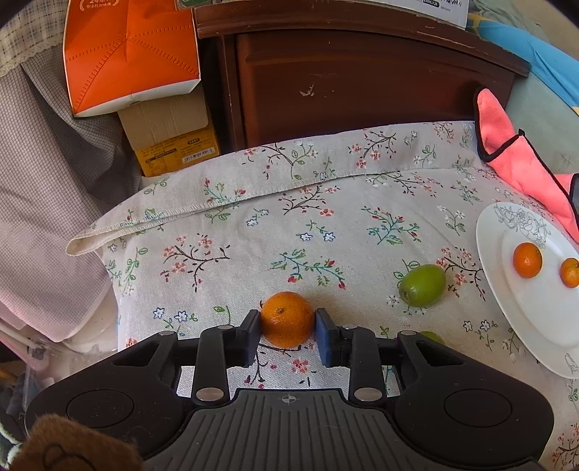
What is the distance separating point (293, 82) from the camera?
0.743 ft

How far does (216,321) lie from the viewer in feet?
0.574

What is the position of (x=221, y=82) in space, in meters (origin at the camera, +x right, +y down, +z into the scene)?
(-0.070, -0.171, 0.230)

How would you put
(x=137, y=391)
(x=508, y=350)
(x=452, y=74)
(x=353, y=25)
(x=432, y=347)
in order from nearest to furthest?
(x=137, y=391) < (x=432, y=347) < (x=508, y=350) < (x=353, y=25) < (x=452, y=74)

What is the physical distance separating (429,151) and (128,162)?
44.2 centimetres

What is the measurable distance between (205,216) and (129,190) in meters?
0.258

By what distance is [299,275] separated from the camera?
0.645 feet

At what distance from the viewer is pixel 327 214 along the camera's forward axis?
0.786 feet

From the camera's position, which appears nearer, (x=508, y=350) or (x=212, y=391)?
(x=212, y=391)

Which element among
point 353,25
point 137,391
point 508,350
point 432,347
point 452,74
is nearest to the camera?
point 137,391

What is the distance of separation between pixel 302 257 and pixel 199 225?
9.7 centimetres

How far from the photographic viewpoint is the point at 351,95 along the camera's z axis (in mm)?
252

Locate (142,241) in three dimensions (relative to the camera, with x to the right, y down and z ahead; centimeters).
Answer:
(-13.5, -0.9, 22.0)

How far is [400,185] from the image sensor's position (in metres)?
0.269

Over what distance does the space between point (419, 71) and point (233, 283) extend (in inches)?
12.11

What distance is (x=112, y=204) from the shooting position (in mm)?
355

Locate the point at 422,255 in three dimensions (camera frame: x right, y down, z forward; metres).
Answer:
(0.110, 0.005, 0.205)

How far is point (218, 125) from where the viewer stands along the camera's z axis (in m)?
0.381

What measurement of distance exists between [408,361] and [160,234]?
22.0 centimetres

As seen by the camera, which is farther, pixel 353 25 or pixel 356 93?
pixel 356 93

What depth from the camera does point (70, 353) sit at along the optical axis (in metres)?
0.444

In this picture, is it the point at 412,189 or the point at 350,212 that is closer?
the point at 350,212

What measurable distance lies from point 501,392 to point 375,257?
15.9cm
